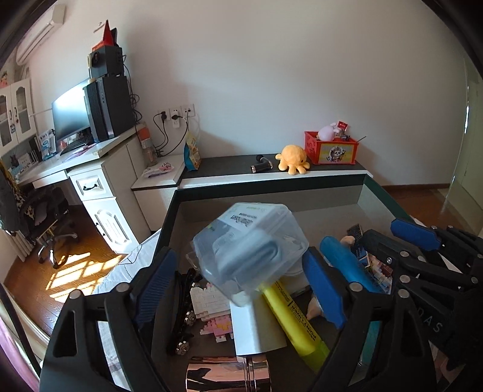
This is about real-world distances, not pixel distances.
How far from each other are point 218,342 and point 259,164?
971mm

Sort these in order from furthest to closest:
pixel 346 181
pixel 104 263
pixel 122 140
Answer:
1. pixel 104 263
2. pixel 122 140
3. pixel 346 181

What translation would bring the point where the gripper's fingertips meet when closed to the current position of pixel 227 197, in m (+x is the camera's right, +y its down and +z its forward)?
(-0.012, -0.036, 0.106)

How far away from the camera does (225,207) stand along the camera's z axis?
24.2cm

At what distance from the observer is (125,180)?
900 mm

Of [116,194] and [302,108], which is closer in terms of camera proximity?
[116,194]

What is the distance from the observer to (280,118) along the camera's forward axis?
112.7cm

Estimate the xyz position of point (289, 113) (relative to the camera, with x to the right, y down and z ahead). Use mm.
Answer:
(344, -564, 1107)

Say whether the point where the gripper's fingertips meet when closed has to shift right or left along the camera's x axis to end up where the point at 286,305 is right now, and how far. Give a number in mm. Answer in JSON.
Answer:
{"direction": "right", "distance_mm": 36}

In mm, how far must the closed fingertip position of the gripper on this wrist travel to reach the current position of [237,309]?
45

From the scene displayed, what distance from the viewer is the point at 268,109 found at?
3.591ft

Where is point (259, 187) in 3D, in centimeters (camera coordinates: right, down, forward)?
(2.8, -1.4, 23.5)

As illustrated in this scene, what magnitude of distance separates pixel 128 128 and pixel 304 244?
1.215 meters

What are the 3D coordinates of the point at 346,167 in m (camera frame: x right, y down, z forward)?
(0.692, -0.197, 1.033)

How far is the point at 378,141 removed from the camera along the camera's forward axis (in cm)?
118.1

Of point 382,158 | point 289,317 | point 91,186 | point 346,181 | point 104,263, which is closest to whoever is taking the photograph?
point 289,317

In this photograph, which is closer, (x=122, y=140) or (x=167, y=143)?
(x=122, y=140)

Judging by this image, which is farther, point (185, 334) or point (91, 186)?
point (91, 186)

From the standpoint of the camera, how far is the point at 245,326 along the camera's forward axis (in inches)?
4.04

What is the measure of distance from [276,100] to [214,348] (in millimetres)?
1237

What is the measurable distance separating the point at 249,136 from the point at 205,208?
1.054m

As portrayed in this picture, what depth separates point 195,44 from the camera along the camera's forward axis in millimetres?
832

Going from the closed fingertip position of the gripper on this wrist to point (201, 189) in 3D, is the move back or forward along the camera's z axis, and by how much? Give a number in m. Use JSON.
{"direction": "forward", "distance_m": 0.098}

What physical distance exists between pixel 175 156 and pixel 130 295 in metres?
1.230

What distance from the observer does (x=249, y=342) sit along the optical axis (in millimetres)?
95

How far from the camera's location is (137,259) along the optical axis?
0.670ft

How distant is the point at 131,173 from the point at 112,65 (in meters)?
0.689
